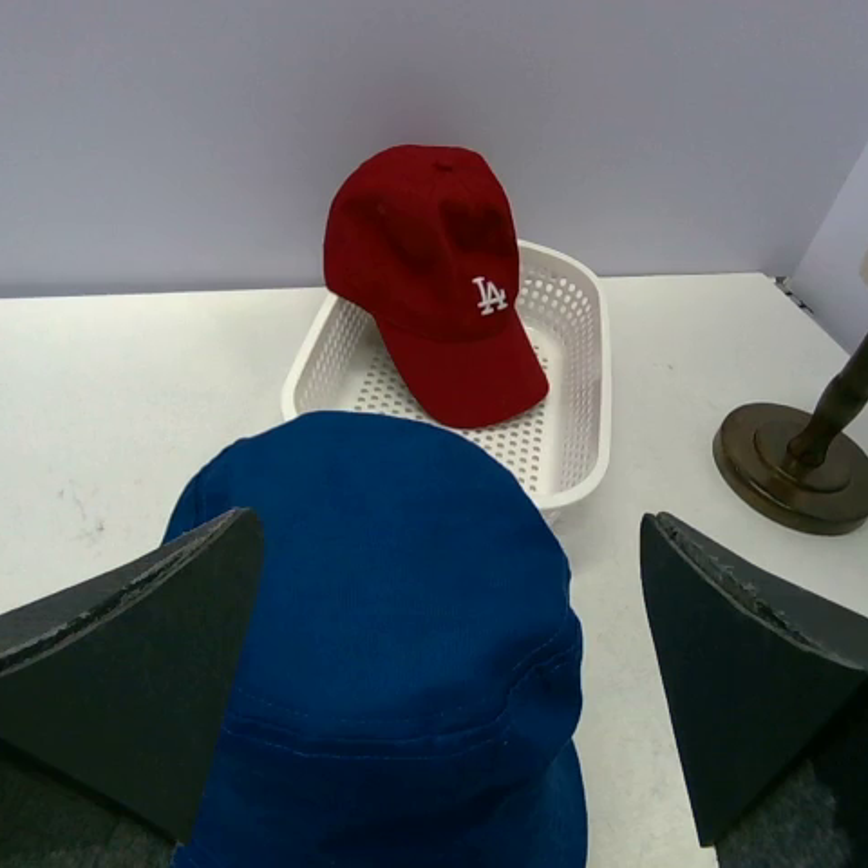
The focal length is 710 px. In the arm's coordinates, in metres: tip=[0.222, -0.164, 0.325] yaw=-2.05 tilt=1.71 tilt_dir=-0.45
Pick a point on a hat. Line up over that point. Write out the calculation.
Hat: pixel (382, 615)
Going straight down, the gripper lands at: (403, 708)
Gap right in the picture ≈ -0.010 m
Gap up in the picture ≈ 0.028 m
Picture right, in the arm's axes = (cos(yaw), sin(yaw)) = (cos(-2.05), sin(-2.05)) = (-0.461, -0.887)
Picture up, in the arm's axes = (-sin(yaw), cos(yaw)) = (0.887, -0.461)
Move = gap right × picture right + gap up × picture up = -0.010 × (-0.461, -0.887) + 0.028 × (0.887, -0.461) = (0.029, -0.004) m
New position = tip + move = (0.222, -0.164) + (0.029, -0.004) = (0.251, -0.168) m
Length of the move = √(0.029² + (-0.004)²) = 0.029 m
Lined up already (within 0.02 m)? 0.029 ≥ 0.02, so no
